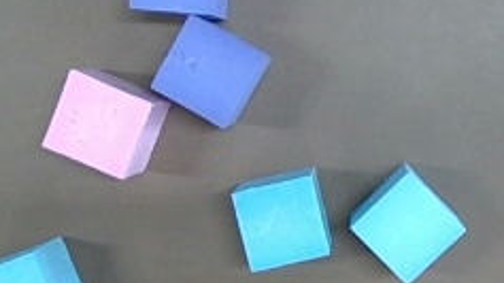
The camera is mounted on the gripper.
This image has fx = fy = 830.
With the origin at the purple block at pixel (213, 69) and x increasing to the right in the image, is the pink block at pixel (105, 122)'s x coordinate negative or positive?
negative
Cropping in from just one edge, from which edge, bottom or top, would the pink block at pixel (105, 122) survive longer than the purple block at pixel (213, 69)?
top
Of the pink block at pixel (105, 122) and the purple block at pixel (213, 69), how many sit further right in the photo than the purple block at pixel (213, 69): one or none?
none
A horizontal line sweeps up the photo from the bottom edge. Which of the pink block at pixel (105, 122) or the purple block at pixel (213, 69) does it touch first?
the pink block
